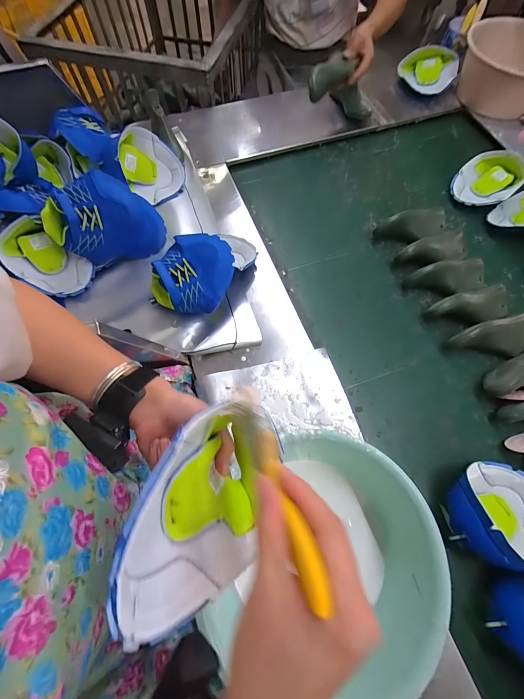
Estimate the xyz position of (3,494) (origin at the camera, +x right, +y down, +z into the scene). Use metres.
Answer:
(-0.141, 0.079, 0.165)

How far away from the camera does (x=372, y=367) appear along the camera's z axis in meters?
0.623

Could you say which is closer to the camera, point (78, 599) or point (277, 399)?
point (78, 599)

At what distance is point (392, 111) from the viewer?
996 mm

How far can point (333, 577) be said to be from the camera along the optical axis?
15.8 cm

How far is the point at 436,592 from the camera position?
1.203 feet

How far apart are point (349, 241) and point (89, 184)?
570 mm

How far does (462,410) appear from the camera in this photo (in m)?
0.603

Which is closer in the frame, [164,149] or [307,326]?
[307,326]

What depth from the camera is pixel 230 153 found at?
0.811 metres

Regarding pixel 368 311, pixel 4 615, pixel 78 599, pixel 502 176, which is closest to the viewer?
pixel 4 615

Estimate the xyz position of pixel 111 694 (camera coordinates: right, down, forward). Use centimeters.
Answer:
(-16.4, 37.6, 32.8)

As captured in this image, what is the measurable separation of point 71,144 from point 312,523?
0.869 meters

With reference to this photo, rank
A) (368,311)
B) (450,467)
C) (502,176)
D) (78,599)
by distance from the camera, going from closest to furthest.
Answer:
(78,599)
(450,467)
(368,311)
(502,176)

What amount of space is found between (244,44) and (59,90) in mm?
800

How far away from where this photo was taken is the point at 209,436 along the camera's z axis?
28.4 cm

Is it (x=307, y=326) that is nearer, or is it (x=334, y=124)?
(x=307, y=326)

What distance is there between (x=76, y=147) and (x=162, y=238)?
27.9 cm

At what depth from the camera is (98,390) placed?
295 mm

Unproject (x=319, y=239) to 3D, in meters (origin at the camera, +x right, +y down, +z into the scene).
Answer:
(0.144, -0.277, 0.758)

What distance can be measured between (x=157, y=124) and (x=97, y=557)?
0.933m

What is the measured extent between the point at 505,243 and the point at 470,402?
0.449 metres

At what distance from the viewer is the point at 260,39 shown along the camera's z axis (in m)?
1.207
